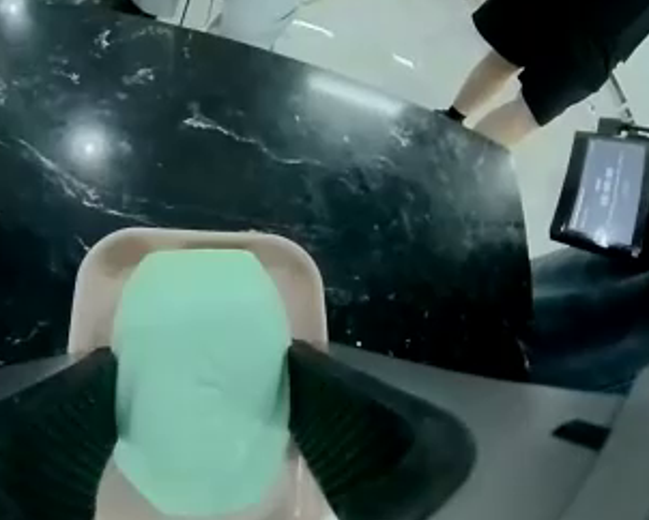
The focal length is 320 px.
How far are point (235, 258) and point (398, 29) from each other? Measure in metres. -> 2.334 m.
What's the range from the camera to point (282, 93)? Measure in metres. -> 0.151 m.
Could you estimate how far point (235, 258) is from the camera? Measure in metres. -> 0.099 m.
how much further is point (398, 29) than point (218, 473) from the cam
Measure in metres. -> 1.767 m.
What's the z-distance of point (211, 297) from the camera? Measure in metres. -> 0.091 m.
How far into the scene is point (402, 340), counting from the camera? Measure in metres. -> 0.155 m.
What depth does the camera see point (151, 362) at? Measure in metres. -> 0.082 m.
